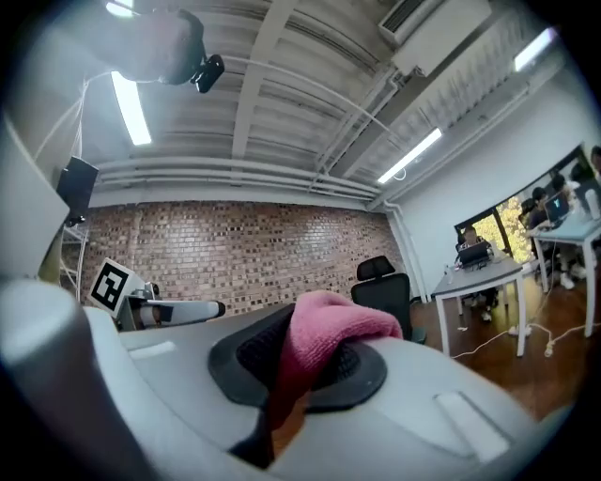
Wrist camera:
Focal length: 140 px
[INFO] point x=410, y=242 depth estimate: 103.2 inches
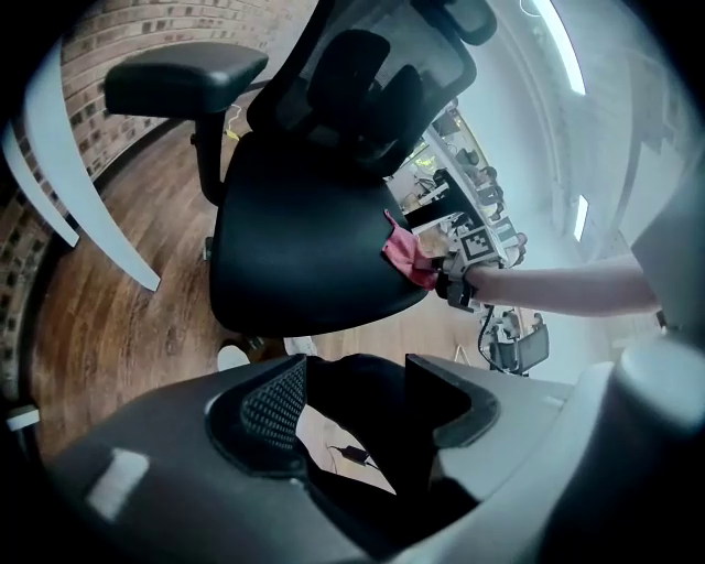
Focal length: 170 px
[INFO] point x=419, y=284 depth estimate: 15.9 inches
